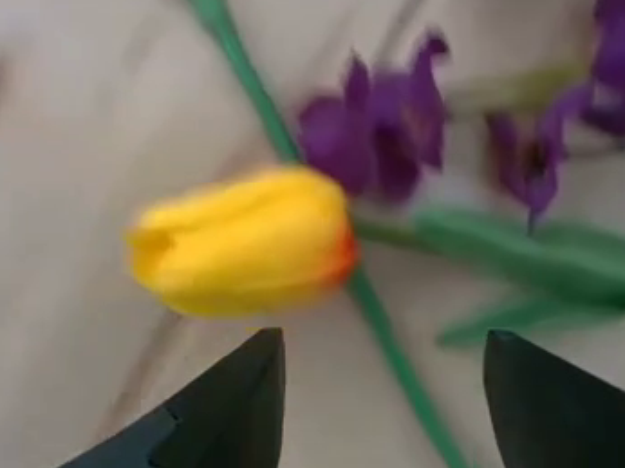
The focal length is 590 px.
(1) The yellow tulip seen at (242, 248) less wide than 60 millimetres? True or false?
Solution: True
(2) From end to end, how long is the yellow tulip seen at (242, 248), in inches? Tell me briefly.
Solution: The actual length of the yellow tulip seen at (242, 248) is close to 1.7 inches.
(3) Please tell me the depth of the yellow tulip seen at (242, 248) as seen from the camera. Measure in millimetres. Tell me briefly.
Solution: The estimated depth of the yellow tulip seen at (242, 248) from the camera is 110 millimetres.
